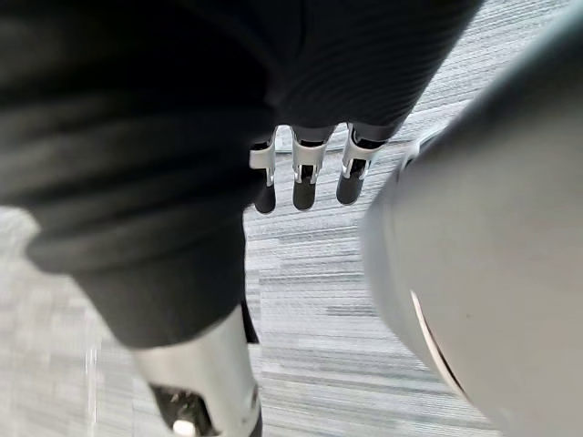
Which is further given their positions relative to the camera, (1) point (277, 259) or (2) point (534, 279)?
(1) point (277, 259)

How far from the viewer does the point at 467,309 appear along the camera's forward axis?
0.521ft

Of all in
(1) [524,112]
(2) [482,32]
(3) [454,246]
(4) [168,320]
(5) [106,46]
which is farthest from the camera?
(2) [482,32]

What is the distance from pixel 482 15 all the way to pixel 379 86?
0.628 meters

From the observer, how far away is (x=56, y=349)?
99.2cm

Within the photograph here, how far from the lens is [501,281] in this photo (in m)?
0.128

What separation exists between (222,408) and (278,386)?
0.621 metres

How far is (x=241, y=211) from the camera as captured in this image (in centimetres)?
6.7

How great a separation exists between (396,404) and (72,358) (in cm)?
103.7

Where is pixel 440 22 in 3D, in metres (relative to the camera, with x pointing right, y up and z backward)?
(0.035, 0.047, -0.062)

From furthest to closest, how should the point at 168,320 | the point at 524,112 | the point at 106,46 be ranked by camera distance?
the point at 524,112, the point at 168,320, the point at 106,46

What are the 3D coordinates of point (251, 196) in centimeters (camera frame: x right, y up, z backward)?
(-0.8, 0.9, -6.8)

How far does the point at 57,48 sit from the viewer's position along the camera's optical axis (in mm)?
40

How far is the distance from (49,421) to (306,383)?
3.466ft

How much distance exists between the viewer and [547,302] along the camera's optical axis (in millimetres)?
110

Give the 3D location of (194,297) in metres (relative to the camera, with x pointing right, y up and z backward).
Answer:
(-0.021, -0.015, -0.064)

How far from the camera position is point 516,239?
0.367 feet

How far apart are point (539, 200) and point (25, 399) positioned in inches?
64.42

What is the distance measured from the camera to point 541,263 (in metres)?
0.106

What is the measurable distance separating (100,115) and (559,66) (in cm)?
11.7

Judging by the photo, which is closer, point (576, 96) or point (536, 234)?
point (576, 96)

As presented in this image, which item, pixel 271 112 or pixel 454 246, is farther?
pixel 454 246

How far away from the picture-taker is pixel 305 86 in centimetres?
7.4
